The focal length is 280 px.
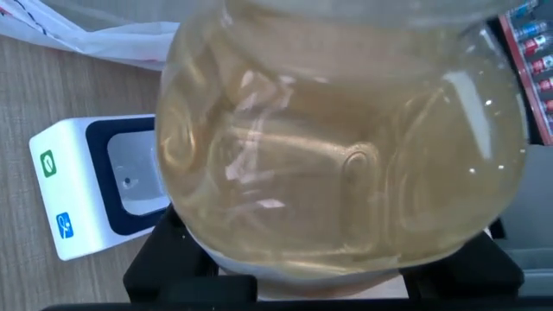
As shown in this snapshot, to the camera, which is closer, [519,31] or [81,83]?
[81,83]

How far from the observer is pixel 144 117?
23.4 centimetres

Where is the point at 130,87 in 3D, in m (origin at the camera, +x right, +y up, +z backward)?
(-0.156, 0.069, -0.296)

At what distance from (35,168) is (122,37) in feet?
0.39

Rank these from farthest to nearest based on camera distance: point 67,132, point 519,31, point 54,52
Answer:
point 519,31, point 54,52, point 67,132

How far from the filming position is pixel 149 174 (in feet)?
0.73

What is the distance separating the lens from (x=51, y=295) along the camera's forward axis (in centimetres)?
20.1

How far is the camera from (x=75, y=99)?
0.25 m

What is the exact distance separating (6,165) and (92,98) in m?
0.09

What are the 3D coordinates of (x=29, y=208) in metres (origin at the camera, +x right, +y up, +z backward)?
(-0.182, -0.041, -0.203)

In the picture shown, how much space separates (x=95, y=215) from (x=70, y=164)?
0.04 meters

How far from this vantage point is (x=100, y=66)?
0.28 metres

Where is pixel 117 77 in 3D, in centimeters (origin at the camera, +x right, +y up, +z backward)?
(-16.4, 7.8, -28.8)

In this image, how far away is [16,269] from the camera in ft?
0.62

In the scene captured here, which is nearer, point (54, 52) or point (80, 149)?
point (80, 149)

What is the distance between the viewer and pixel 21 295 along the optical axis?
0.19 metres

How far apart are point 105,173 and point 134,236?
5.1 cm

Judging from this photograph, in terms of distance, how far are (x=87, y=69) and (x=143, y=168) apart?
127 mm

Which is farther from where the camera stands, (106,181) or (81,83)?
(81,83)

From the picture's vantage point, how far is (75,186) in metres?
0.19

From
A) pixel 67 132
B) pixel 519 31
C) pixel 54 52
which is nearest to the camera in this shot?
pixel 67 132

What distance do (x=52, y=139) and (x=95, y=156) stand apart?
0.106ft

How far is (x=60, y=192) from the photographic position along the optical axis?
0.20 m
